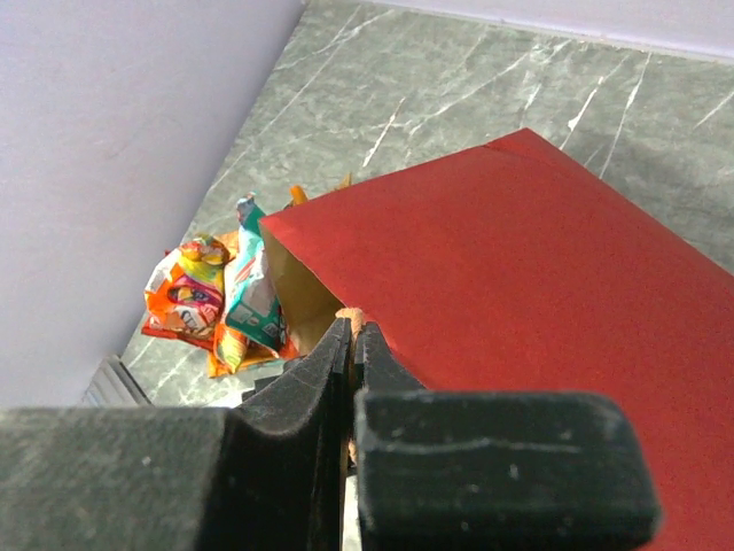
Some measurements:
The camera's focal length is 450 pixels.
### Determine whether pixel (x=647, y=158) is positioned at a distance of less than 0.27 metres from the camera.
No

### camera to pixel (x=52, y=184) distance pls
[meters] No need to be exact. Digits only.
0.62

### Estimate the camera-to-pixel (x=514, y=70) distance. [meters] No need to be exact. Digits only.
0.52

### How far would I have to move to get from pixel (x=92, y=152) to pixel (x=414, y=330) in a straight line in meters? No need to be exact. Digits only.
0.62

